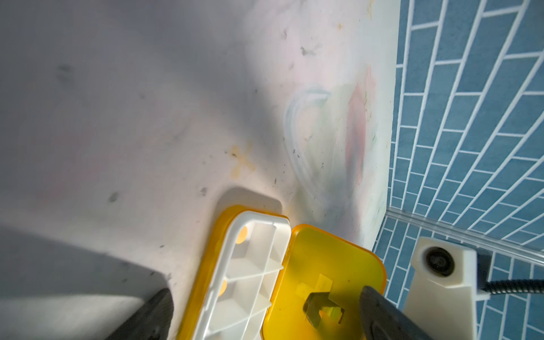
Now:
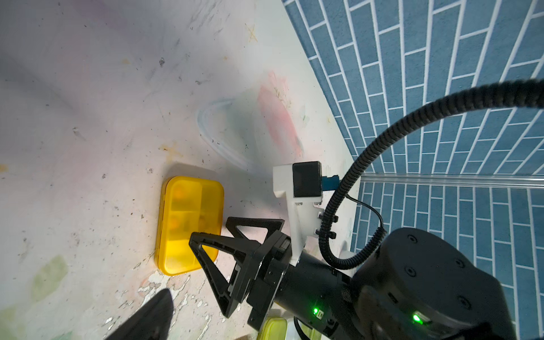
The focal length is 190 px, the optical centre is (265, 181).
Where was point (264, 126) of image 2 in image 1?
[343, 141]
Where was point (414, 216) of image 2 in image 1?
hidden
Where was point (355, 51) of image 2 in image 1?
[458, 72]
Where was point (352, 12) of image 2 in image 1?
[484, 19]
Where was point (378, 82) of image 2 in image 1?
[466, 117]
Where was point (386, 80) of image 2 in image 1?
[476, 118]
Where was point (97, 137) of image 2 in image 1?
[119, 106]
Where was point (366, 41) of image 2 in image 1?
[481, 63]
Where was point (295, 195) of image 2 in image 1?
moved
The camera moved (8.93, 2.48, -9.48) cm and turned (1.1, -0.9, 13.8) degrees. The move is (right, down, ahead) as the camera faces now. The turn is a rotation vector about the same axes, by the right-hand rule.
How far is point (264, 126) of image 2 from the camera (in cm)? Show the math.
Same point in image 1: (343, 141)
Lens distortion: small
Corrected for the turn = (343, 141) rotated by (-1.1, 0.9, -13.8) degrees = (335, 127)
Parallax in x = 335 - 264 = 71 px
Pixels from centre = 335 - 265 = 70 px
Depth = (focal length × move right - pixels from centre × move ahead) / parallax = (190 × 8.93 - 70 × (-9.48)) / 71 = (1696.7 - (-663.6)) / 71 = 2360.3 / 71 = 33.2 cm
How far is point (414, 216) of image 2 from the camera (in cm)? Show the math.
Same point in image 1: hidden, so can't triangulate
Depth ≈ 78.1 cm
